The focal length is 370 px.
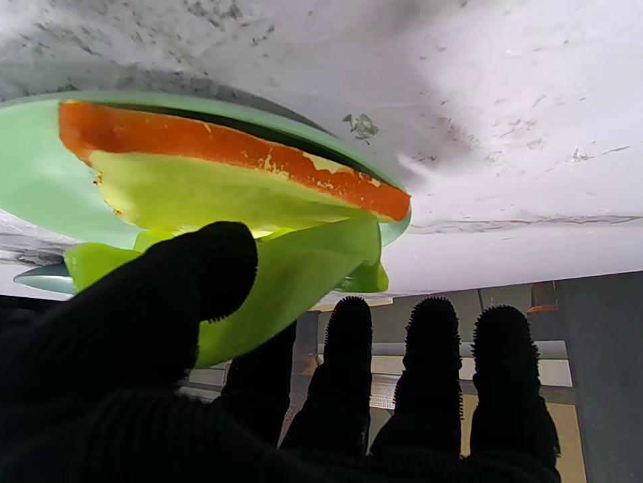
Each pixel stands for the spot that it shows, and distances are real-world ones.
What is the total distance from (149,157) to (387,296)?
46.3cm

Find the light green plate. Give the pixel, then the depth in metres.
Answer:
(4, 175), 0.134 metres

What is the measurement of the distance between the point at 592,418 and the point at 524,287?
13.5cm

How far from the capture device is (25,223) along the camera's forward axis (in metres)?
0.260

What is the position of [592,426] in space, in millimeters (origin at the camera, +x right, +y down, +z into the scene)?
(253, 173, 331)

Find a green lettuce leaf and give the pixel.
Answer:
(293, 274)

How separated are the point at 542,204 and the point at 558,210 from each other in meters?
0.015

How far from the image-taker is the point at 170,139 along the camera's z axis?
0.095 meters

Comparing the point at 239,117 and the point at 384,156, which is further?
the point at 384,156

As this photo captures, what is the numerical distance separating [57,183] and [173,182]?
6.7cm

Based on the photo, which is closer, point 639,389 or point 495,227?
point 495,227

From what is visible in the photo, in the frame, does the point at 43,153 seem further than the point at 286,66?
Yes

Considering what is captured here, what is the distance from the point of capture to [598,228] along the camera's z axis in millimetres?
216

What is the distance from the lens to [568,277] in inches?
13.81

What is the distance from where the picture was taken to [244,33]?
3.72 inches

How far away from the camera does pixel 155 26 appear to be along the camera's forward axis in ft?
0.308

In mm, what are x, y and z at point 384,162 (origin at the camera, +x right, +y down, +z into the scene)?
(27, -33, 154)

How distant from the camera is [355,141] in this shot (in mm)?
139

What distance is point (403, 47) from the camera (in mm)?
96
